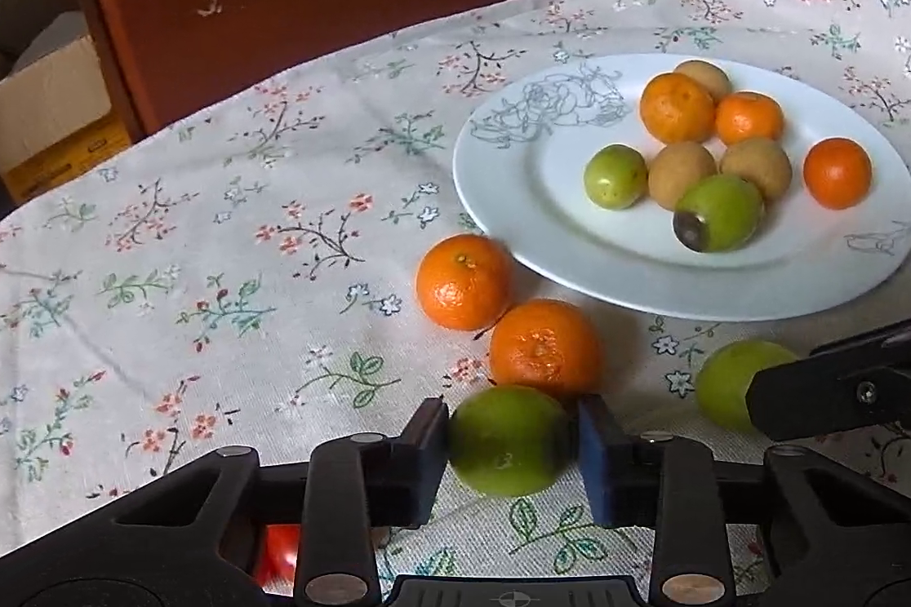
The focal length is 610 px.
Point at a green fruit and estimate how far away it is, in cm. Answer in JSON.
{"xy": [509, 440], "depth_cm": 14.3}
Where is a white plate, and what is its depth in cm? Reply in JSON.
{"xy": [826, 273], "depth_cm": 19.4}
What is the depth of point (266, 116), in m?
0.32
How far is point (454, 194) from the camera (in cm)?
25.6
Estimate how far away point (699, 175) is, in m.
0.22
